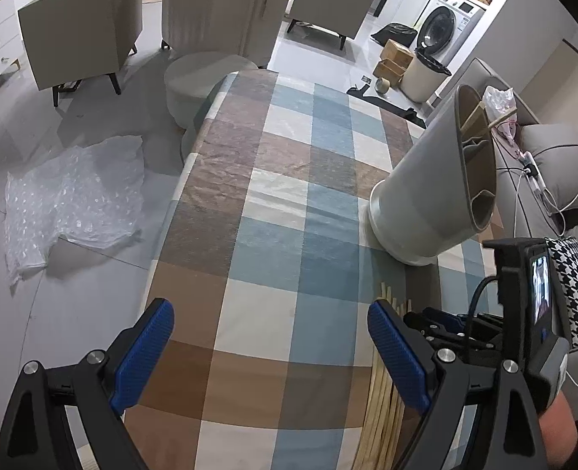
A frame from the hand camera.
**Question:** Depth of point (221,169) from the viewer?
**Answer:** 262 mm

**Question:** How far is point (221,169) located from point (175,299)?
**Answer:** 142 mm

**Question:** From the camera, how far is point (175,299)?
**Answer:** 195 mm

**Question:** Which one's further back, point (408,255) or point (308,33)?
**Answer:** Point (308,33)

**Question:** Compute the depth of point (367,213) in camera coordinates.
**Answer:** 297 mm

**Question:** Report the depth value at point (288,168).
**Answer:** 289 mm

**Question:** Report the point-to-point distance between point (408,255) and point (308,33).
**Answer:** 1730 mm

